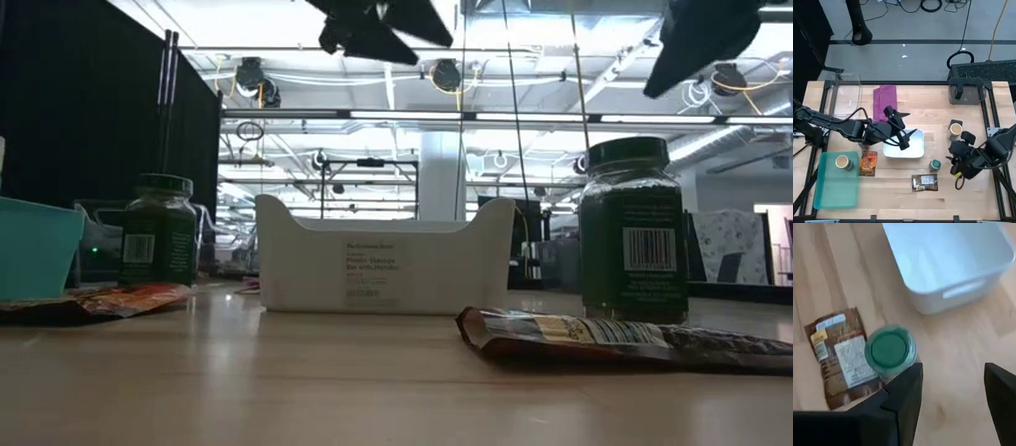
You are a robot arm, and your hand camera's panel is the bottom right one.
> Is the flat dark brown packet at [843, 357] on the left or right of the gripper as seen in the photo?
The answer is left.
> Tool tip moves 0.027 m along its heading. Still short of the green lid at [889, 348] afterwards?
yep
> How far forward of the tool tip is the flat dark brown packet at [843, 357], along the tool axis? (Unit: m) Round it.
About 0.14 m.
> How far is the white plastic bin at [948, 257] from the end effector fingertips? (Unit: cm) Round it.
Close to 26 cm.
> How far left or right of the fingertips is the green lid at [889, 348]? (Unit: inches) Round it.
Should be 2 in to the left.
